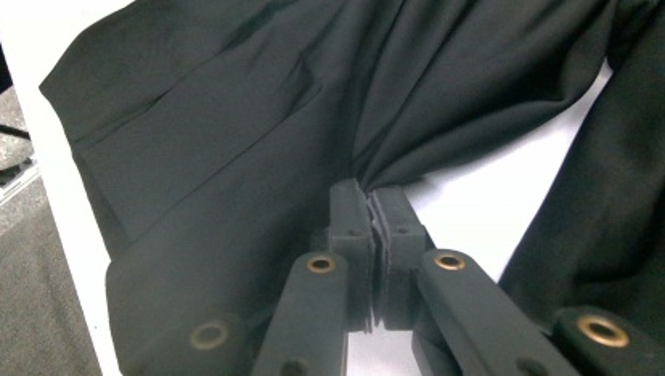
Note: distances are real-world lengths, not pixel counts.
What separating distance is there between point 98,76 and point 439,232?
0.572ft

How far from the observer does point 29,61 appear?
19.3 cm

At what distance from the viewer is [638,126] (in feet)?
0.292

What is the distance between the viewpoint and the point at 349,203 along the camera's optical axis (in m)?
0.090

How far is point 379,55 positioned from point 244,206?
0.249ft

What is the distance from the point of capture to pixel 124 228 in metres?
0.121

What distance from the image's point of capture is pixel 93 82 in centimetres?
16.8

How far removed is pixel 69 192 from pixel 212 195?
2.87 inches

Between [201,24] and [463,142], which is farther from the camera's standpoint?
[201,24]

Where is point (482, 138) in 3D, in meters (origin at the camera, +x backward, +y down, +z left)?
(-0.102, -0.014, -0.044)

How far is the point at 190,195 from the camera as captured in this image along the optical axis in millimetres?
121

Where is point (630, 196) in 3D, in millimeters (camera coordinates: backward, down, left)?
(-100, 3, -85)

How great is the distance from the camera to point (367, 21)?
145 millimetres

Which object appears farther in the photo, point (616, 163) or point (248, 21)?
point (248, 21)

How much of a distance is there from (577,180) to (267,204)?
0.295 feet

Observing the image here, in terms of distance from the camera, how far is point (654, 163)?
0.331 ft

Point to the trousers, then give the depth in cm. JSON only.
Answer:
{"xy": [257, 114], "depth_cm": 13.5}

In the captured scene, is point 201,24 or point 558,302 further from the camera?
point 201,24
